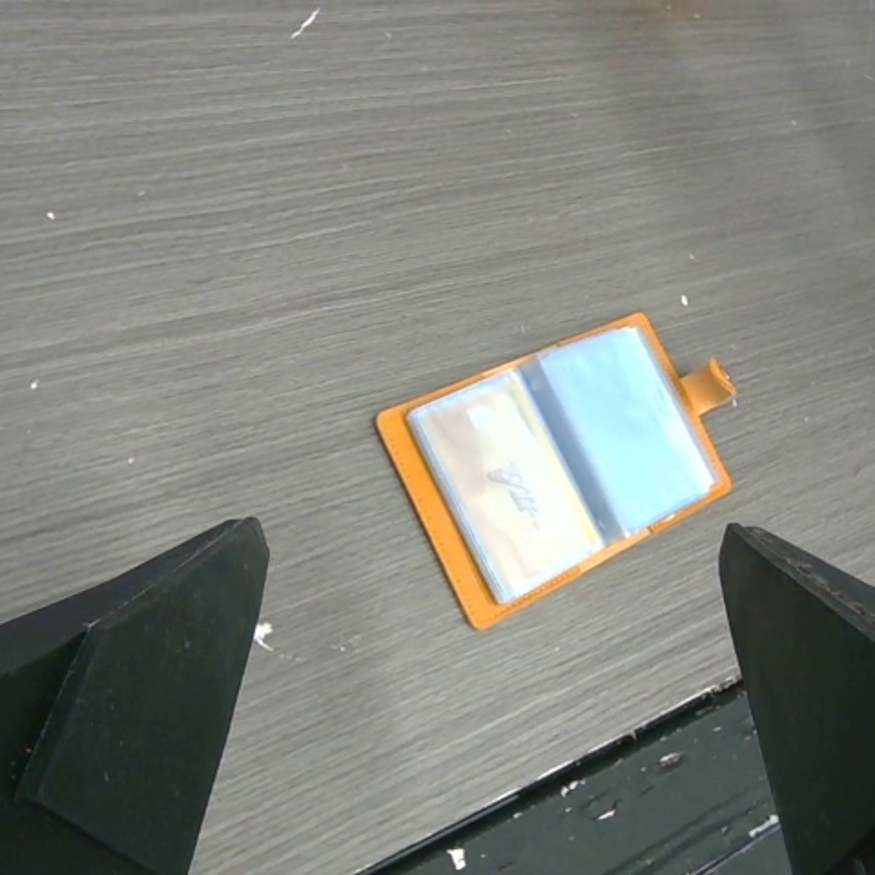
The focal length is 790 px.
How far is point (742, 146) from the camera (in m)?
0.483
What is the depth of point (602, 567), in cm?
37.2
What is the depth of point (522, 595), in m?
0.345
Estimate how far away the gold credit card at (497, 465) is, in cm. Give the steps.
Actual size ≈ 9.3 cm
Edge pixels: (460, 391), (553, 577)
Apparent size = √((553 - 460)² + (577 - 391)²) = 208 px
Depth = focal length · actual size / apparent size = 790 · 9.3 / 208 = 35.3 cm
